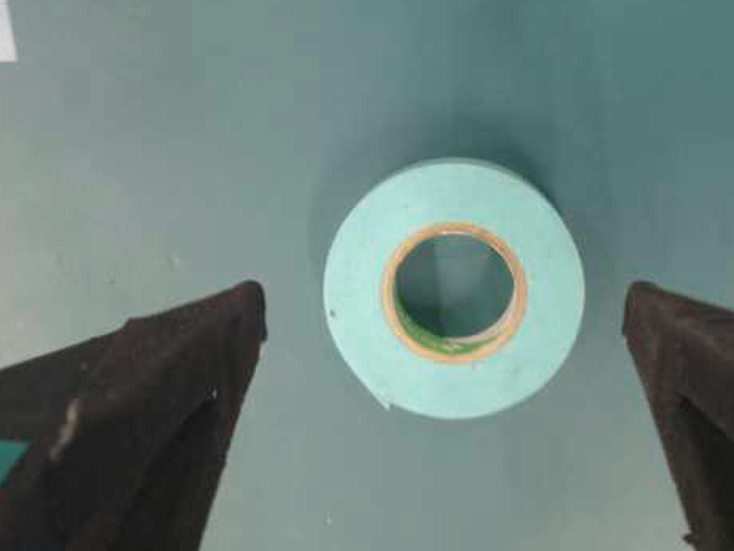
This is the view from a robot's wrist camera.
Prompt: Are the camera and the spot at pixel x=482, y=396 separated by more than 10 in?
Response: no

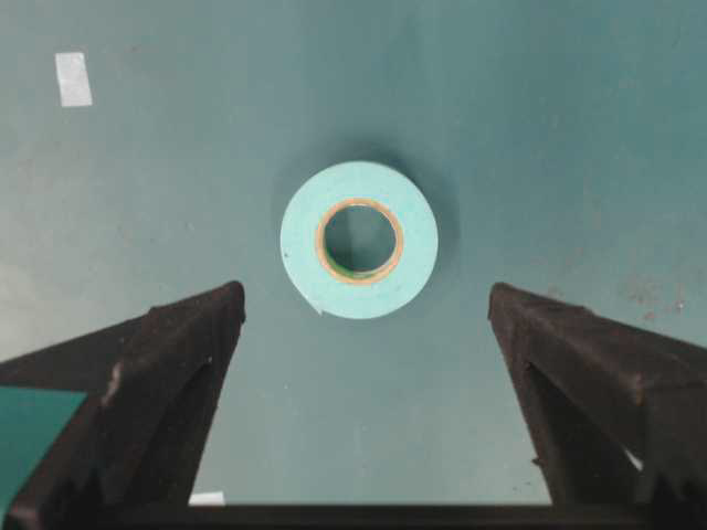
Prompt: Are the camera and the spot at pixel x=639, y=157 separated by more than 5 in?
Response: yes

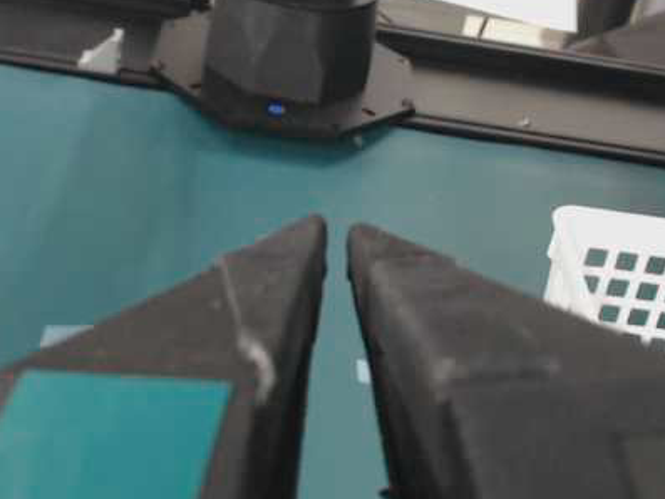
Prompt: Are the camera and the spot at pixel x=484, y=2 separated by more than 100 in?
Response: no

